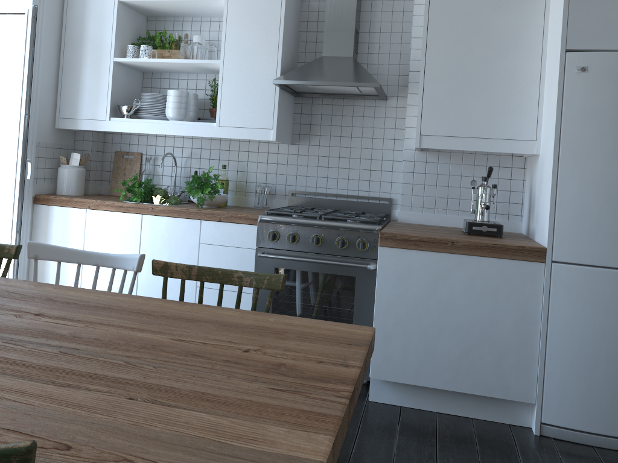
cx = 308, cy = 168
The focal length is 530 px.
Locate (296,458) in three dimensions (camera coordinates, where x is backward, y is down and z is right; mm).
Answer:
(-820, 448, -20)

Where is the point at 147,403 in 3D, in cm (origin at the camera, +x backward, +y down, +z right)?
(-97, 43, -30)

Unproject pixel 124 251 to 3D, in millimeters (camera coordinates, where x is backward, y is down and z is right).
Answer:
(-3359, 528, -1165)

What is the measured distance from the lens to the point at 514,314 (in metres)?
2.52

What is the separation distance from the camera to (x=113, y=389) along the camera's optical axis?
1023mm

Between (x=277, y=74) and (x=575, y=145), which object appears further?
(x=277, y=74)

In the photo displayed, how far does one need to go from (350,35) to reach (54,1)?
6.59 feet

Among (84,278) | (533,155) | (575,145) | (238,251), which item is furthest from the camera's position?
(84,278)

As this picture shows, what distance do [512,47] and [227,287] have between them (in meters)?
2.12

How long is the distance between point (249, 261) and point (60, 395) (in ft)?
7.22

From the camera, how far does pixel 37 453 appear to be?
0.78 m

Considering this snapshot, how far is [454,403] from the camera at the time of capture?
8.66 feet

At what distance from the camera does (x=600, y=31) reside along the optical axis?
96.8 inches

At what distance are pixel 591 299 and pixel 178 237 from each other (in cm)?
226

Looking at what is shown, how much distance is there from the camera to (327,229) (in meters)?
2.92

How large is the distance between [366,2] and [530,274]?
6.67 feet

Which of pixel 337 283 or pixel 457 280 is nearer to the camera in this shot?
pixel 457 280

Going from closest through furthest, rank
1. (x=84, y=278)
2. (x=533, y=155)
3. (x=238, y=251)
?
(x=533, y=155) < (x=238, y=251) < (x=84, y=278)

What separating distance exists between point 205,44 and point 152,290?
1.74 metres

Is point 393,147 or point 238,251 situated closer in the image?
point 238,251

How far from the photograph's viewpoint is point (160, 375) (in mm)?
1106

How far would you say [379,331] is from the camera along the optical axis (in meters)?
2.66

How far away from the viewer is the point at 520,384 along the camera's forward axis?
2.51 m
